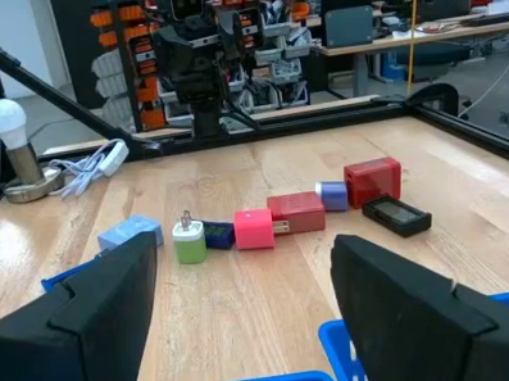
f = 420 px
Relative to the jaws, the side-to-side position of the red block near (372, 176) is 18 cm right.
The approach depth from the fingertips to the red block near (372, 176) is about 33 cm.
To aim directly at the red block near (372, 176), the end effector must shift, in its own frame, down.
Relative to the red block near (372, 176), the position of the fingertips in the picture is lower.
